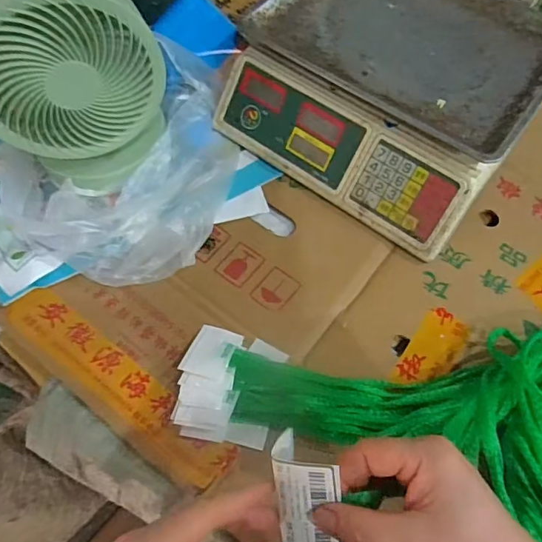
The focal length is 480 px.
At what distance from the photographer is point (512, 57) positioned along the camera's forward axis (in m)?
0.530

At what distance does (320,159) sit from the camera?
567 mm

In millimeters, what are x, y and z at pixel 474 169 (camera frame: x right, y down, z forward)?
(216, -108, 492)

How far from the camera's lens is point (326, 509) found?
0.266 m

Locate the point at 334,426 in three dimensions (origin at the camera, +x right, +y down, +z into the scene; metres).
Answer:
(0.060, 0.145, 0.448)

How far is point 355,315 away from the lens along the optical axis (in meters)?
0.515

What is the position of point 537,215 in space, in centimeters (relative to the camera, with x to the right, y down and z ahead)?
(32.1, -6.7, 55.6)

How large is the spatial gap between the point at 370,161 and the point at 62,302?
0.367m

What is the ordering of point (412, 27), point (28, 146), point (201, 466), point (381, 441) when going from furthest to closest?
point (412, 27)
point (28, 146)
point (201, 466)
point (381, 441)

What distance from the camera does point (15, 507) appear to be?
806 mm

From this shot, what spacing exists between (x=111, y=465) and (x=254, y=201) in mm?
317

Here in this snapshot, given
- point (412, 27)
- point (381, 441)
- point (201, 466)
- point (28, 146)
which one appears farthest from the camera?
point (412, 27)

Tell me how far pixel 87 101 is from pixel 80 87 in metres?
0.017

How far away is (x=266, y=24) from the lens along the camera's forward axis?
57.0 centimetres

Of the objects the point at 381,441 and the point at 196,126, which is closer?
the point at 381,441

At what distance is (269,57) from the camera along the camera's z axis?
0.564 m

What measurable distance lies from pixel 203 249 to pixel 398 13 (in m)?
0.371

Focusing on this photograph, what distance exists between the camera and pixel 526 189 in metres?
0.572

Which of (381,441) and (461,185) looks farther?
(461,185)

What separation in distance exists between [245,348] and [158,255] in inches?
5.46

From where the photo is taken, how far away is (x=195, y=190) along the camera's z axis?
1.870 ft

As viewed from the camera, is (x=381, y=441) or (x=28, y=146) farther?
(x=28, y=146)

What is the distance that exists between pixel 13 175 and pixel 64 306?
6.42 inches
